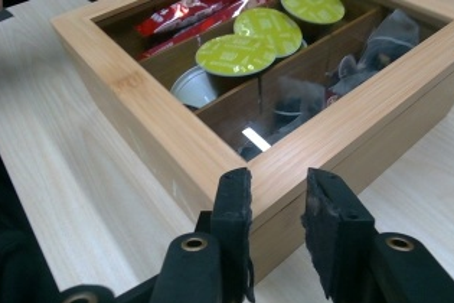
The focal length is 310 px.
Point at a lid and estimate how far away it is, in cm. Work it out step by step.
Pixel: (234, 55)
Endpoints: (196, 55), (274, 55)
Apparent size = 274 - 196 = 78 px
Real size: about 5.1 cm
Depth = focal length * real size / apparent size = 310 * 5.1 / 78 = 20.3 cm
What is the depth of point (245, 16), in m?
0.243
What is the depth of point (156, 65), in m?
0.225
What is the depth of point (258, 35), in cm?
23.4
